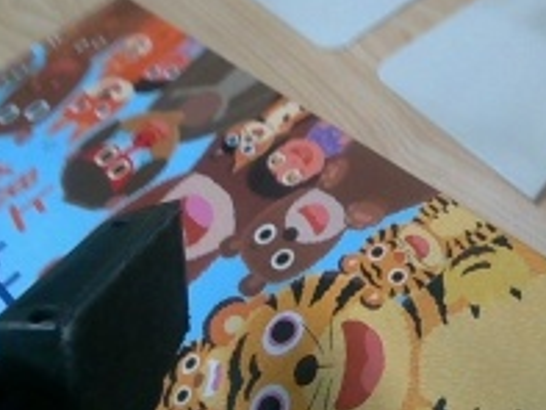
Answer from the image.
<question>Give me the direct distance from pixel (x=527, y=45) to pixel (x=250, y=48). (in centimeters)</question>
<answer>10.9 centimeters.</answer>
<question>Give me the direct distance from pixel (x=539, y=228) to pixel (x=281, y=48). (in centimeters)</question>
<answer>13.0 centimeters.</answer>
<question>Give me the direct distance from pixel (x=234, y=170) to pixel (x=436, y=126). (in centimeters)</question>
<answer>6.8 centimeters.</answer>
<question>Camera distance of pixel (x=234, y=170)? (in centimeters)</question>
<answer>19.9 centimeters.</answer>
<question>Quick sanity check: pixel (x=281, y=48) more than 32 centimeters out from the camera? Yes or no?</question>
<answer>No.</answer>
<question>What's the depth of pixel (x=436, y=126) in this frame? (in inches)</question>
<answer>7.7 inches.</answer>
